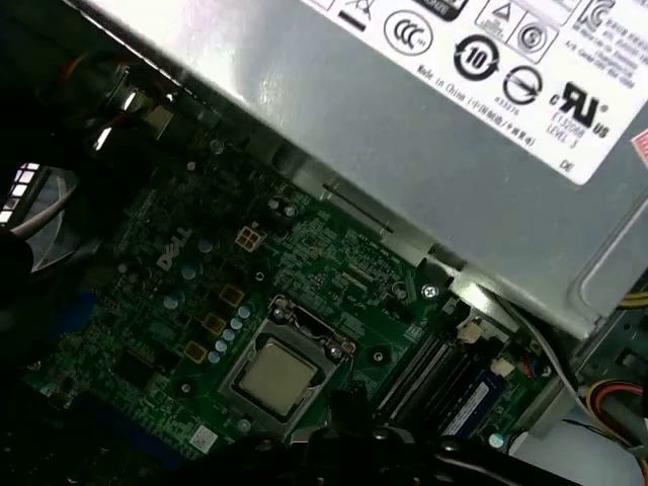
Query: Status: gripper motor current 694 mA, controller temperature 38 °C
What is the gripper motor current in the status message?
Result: The gripper motor current is 694 mA.
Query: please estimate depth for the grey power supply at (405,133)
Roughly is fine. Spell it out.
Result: six centimetres
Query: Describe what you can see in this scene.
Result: The inside of a desktop computer is shown, with a green circuit board holding a square metal processor and memory slots. A large grey metal box with a white label covers the upper right, and some coloured wires run along the right side. The left and bottom edges are quite dark.
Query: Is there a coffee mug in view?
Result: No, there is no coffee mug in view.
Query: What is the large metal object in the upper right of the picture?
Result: A computer power supply
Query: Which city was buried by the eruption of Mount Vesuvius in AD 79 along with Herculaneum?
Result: Pompeii was buried along with Herculaneum in that eruption.
